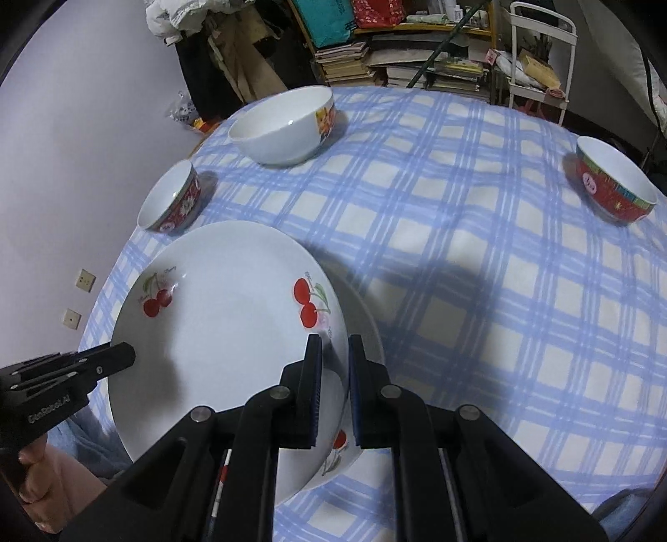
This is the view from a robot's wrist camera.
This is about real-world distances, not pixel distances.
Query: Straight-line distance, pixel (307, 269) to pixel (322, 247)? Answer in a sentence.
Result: The distance is about 8.5 cm.
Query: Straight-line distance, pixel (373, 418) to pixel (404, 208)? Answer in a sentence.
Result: The distance is about 18.3 cm.
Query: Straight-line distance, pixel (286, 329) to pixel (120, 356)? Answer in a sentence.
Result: The distance is about 13.5 cm.
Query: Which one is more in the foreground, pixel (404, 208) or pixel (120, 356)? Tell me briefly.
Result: Pixel (120, 356), by the look of it.
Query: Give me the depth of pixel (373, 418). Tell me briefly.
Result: 6.9 cm or so.
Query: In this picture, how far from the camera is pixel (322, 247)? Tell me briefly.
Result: Looks like 22.0 cm.
